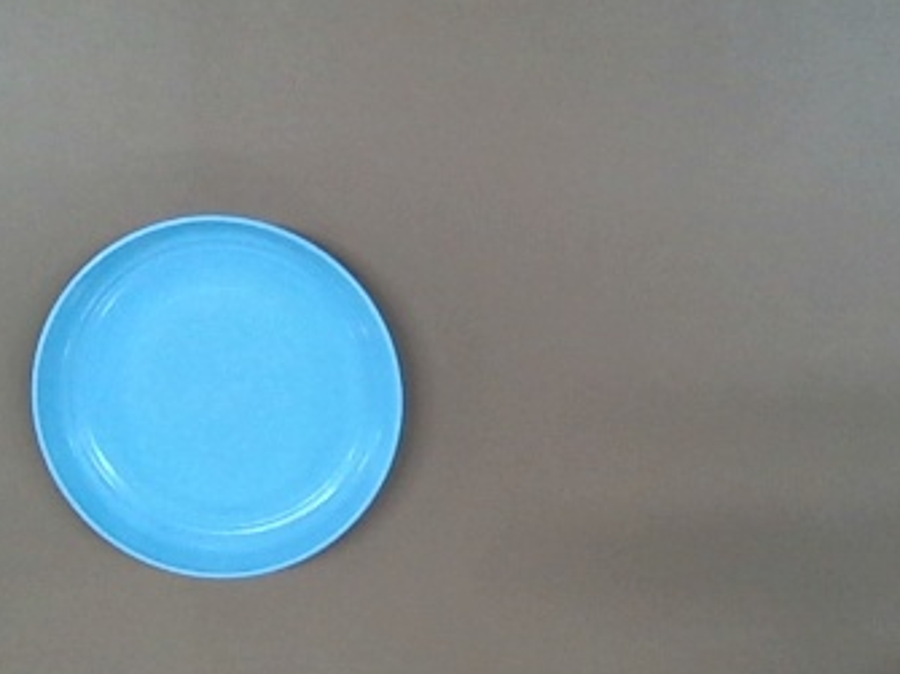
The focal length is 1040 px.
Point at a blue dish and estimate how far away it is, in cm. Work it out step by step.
Location: (216, 398)
Opposite edges: (33, 397), (404, 397)
Size in the image = 404 - 33 = 371 px
True size ≈ 20.1 cm
Distance from the camera = focal length * true size / size in the image = 1040 * 20.1 / 371 = 56.3 cm
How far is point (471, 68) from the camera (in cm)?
54.5
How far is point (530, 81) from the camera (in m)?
0.545
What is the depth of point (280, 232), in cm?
54.3
